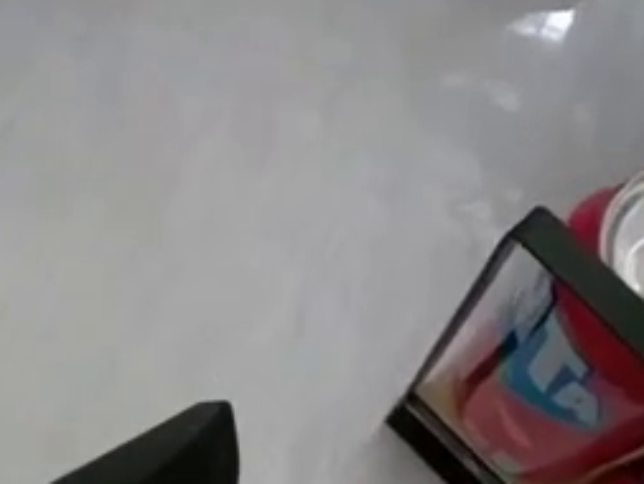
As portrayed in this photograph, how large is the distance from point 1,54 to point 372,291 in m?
0.196

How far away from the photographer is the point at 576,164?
1.322 feet

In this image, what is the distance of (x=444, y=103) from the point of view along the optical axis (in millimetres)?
410

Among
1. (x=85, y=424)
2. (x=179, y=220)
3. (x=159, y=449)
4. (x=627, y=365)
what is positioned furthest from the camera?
(x=179, y=220)

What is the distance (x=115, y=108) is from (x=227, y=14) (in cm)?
7.5

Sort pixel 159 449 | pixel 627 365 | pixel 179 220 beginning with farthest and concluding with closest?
1. pixel 179 220
2. pixel 627 365
3. pixel 159 449

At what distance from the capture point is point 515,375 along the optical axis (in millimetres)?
229

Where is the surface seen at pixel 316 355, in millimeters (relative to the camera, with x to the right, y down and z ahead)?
(-1, 47, 345)

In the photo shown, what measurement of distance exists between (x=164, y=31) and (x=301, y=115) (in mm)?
76

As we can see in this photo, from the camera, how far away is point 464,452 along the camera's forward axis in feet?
0.974

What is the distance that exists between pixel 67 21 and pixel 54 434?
193 mm

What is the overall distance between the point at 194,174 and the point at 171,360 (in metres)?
0.086

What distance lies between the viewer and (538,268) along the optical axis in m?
0.199

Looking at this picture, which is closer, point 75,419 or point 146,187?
point 75,419

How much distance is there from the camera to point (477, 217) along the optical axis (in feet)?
1.258

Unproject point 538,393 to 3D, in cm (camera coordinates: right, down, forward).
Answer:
(6.1, 4.2, 22.2)

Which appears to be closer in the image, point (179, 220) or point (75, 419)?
point (75, 419)

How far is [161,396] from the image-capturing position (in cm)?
33.1

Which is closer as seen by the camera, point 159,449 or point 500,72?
point 159,449

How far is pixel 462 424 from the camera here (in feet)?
0.936

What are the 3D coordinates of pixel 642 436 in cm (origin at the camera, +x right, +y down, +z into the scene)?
(8.6, 5.2, 20.9)

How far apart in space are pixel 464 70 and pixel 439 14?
0.037 m

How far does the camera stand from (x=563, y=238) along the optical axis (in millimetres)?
177
